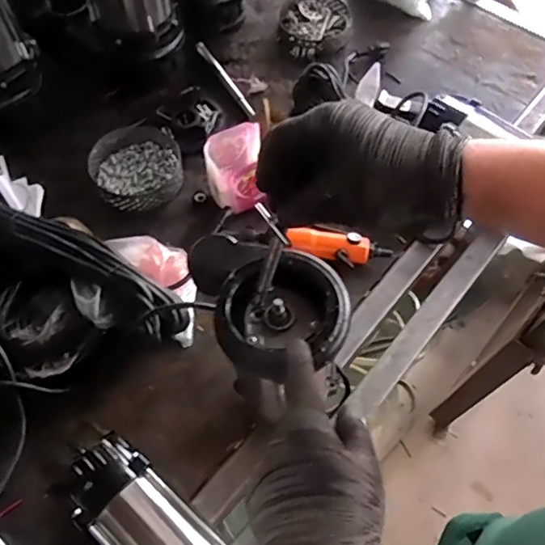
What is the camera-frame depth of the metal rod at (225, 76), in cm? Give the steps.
Edges: (196, 43), (254, 118)
True size across the line of sight ≈ 16.3 cm
Apparent size = √((254 - 196)² + (118 - 43)²) = 95 px
Focal length ≈ 550 px
Depth = focal length · true size / apparent size = 550 · 16.3 / 95 = 94.4 cm
